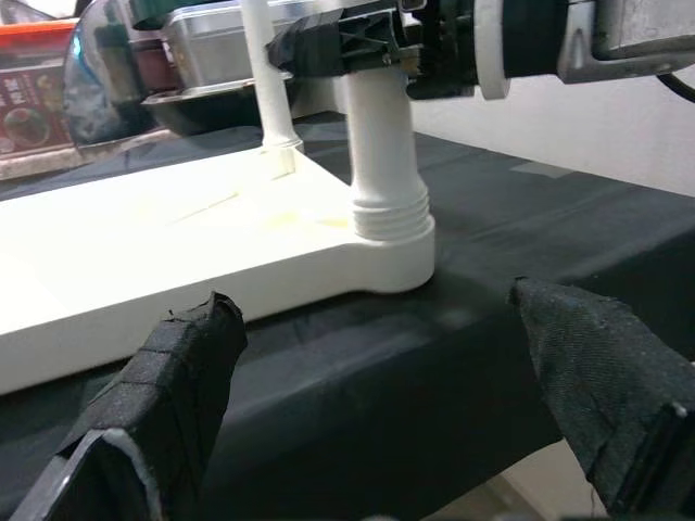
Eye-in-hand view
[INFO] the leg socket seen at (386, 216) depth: 25.6 centimetres
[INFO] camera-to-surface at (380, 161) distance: 25.0 centimetres
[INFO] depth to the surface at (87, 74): 101.5 centimetres
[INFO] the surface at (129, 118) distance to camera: 108.4 centimetres
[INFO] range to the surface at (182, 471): 7.1 centimetres
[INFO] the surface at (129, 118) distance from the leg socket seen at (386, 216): 105.6 centimetres
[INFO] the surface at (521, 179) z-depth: 44.5 centimetres
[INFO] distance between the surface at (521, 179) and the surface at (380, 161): 25.1 centimetres
